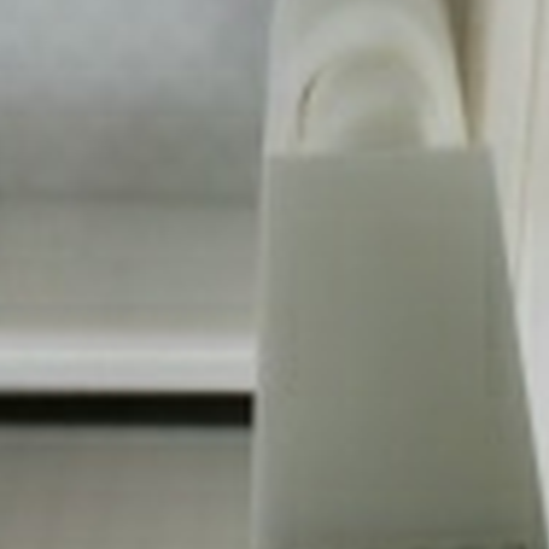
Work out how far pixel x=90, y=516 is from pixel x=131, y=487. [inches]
0.4 inches
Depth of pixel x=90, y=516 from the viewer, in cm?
19.7 centimetres
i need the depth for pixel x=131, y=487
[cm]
20.0 centimetres
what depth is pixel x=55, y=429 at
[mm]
208 millimetres
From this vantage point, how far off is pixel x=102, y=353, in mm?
161 millimetres
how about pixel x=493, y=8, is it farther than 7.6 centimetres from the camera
Yes
